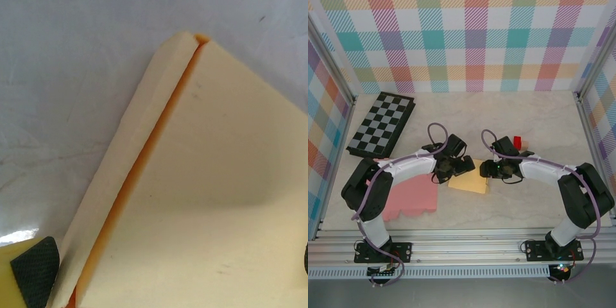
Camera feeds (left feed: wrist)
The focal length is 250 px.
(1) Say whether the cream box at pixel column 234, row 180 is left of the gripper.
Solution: no
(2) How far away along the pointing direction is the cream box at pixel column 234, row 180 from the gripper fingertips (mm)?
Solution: about 39 millimeters
